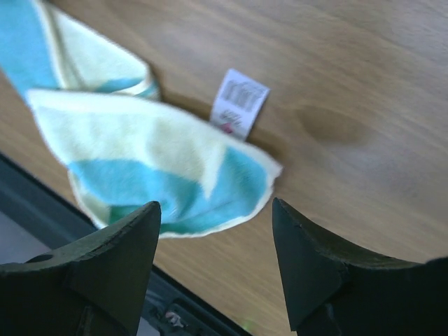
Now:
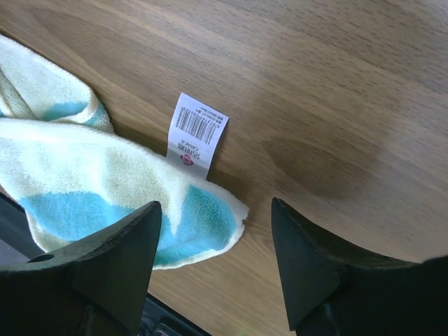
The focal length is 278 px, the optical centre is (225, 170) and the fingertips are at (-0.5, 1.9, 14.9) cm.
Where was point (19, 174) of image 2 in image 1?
[70, 142]
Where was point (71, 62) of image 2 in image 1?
[133, 43]
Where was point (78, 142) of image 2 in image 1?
[127, 113]
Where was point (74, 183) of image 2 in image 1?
[120, 150]
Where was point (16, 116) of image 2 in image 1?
[72, 89]
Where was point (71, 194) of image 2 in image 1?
[115, 161]
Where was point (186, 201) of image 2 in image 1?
[222, 167]
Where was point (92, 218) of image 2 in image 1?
[132, 183]
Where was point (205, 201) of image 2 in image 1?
[240, 166]
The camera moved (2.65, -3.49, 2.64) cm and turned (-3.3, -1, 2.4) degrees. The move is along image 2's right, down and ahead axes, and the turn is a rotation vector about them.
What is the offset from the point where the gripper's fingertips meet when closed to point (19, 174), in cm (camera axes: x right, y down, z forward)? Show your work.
Same point in image 1: (70, 142)
Lens distortion: small
Without the rotation = (70, 142) rotated by (3.3, 1, -2.4) degrees = (74, 132)
Disparity in x = 74 - 19 = 55 px
Pixels from centre = 74 - 225 = -151 px
Depth = (focal length * move right - pixels from centre * move ahead) / disparity = (278 * 2.65 - (-151) * 2.64) / 55 = (736.7 - (-398.64)) / 55 = 1135.34 / 55 = 20.6 cm
Right of the camera ~ -15.5 cm
Down from the camera ~ 0.3 cm
Offset = (right, down, depth) - fingertips = (-15.5, 0.3, 20.6) - (-0.5, 1.9, 14.9) = (-15.0, -1.6, 5.7) cm
Is that point where the fingertips would close? no
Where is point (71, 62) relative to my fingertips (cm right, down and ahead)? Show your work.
Same point in image 1: (133, 43)
Lens distortion: small
Without the rotation = (133, 43) rotated by (3.3, 1, -2.4) degrees = (130, 28)
Disparity in x = 130 - 71 = 59 px
Pixels from centre = 130 - 225 = -95 px
Depth = (focal length * move right - pixels from centre * move ahead) / disparity = (278 * 2.65 - (-95) * 2.64) / 59 = (736.7 - (-250.8)) / 59 = 987.5 / 59 = 16.7 cm
Right of the camera ~ -9.4 cm
Down from the camera ~ -6.6 cm
Offset = (right, down, depth) - fingertips = (-9.4, -6.6, 16.7) - (-0.5, 1.9, 14.9) = (-8.9, -8.5, 1.8) cm
Is that point where the fingertips would close? no
